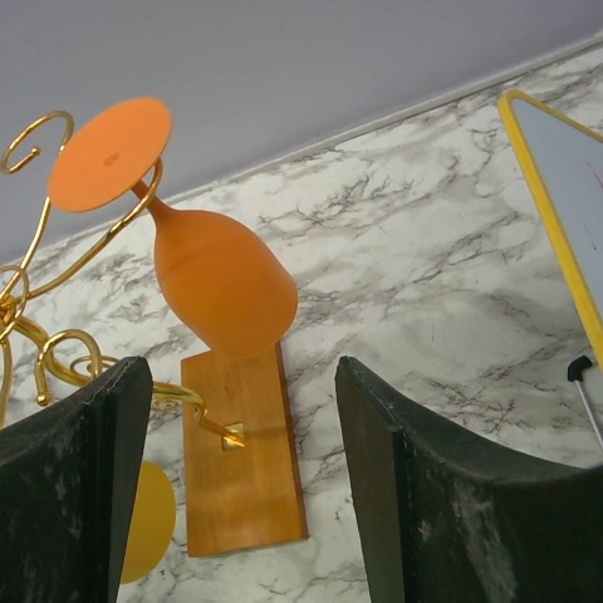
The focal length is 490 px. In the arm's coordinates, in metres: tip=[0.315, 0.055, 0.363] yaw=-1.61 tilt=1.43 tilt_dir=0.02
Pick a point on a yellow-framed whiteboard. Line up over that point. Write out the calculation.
Yellow-framed whiteboard: at (596, 191)
Going straight down, the gripper lands at: (429, 518)
Offset right in the picture ≈ 0.151 m
Offset up in the picture ≈ 0.136 m
Picture right, in the arm's axes = (cos(yaw), sin(yaw)) = (cos(-1.61), sin(-1.61)) = (-0.039, -0.999)
Picture up, in the arm's axes = (-sin(yaw), cos(yaw)) = (0.999, -0.039)
Move = offset right × picture right + offset up × picture up = 0.151 × (-0.039, -0.999) + 0.136 × (0.999, -0.039) = (0.130, -0.156) m
Goal = tip + move = (0.315, 0.055) + (0.130, -0.156) = (0.445, -0.101) m
Distance to move = √(0.130² + (-0.156)²) = 0.203 m
Lined up to begin with (within 0.02 m)? 0.203 ≥ 0.02, so no
